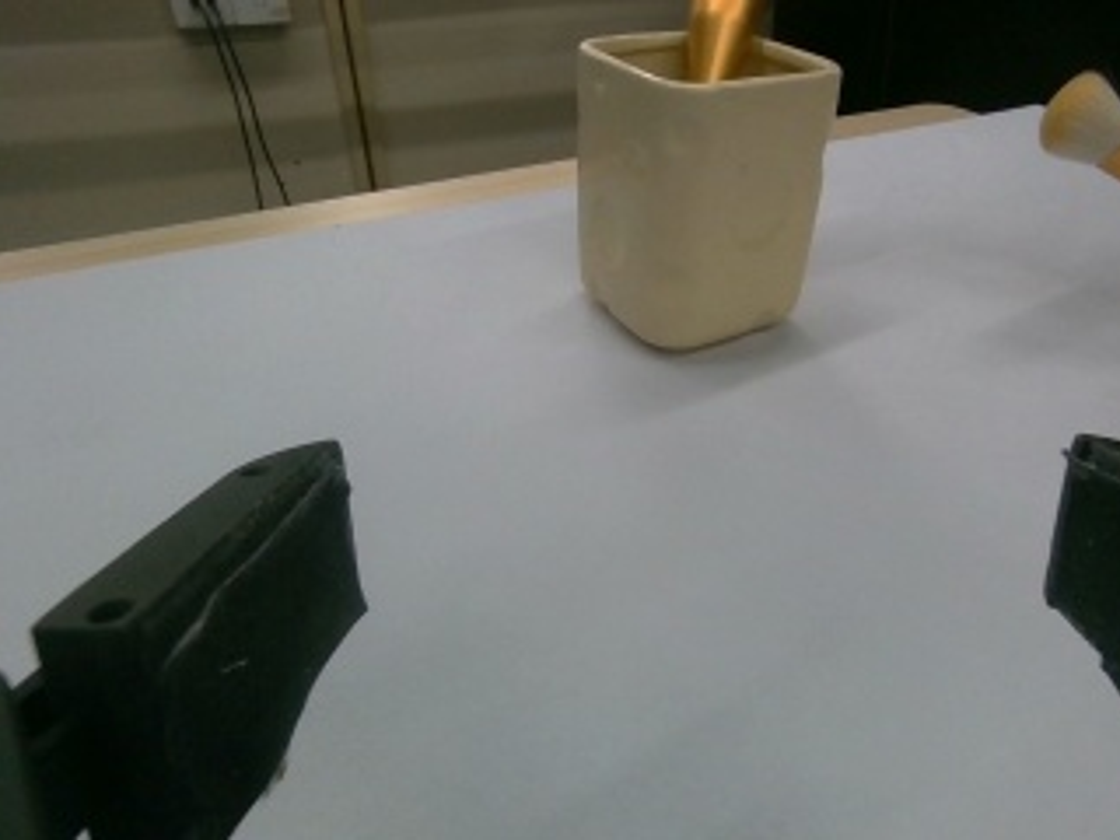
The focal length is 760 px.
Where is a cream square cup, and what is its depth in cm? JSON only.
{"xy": [701, 152], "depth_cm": 26.2}
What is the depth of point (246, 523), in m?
0.065
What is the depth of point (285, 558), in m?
0.069
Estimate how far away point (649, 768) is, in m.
0.177
